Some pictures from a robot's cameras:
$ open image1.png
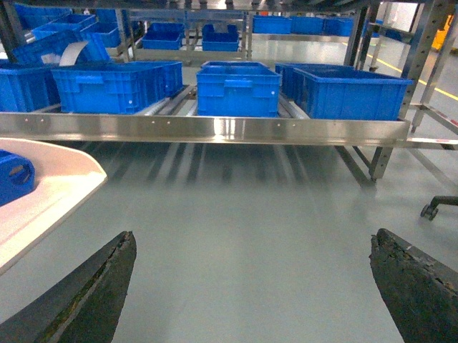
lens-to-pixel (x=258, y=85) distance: 105.2 cm
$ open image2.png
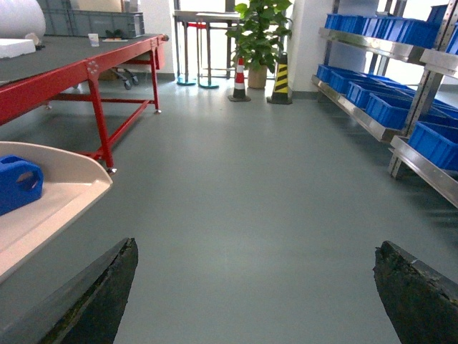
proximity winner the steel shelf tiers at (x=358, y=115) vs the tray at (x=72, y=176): The tray
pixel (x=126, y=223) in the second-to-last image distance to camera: 112.0 cm
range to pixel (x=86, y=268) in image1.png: 8.1 cm
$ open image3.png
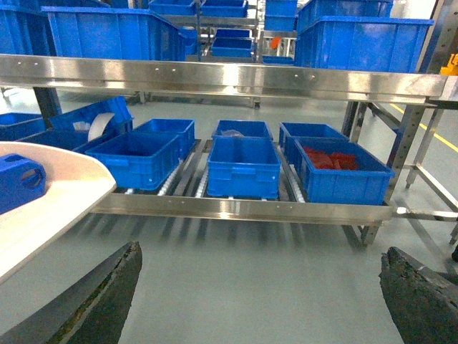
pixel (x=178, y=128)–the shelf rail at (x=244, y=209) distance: 104.8 cm
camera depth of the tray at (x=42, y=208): 30.0 cm
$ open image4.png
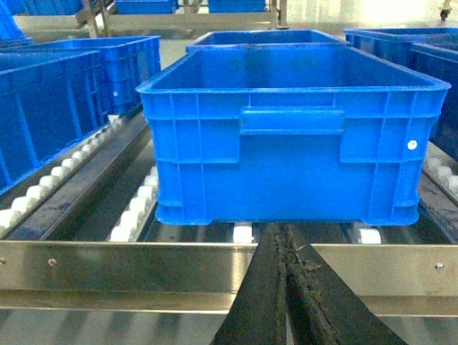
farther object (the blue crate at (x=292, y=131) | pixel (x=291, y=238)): The blue crate at (x=292, y=131)
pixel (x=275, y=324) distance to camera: 6.4 cm
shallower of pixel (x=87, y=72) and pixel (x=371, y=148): Pixel (x=371, y=148)
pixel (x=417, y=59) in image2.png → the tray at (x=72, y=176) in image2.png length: 219.2 cm
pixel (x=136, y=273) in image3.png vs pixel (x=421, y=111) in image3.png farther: Pixel (x=421, y=111) in image3.png
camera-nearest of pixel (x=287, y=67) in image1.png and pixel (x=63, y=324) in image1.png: Pixel (x=63, y=324) in image1.png
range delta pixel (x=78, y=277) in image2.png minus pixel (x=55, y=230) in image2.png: -18.9 cm
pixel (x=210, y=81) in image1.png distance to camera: 103.3 cm
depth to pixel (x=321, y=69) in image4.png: 76.2 cm
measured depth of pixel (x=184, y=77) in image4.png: 56.9 cm
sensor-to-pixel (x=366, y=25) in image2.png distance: 250.9 cm
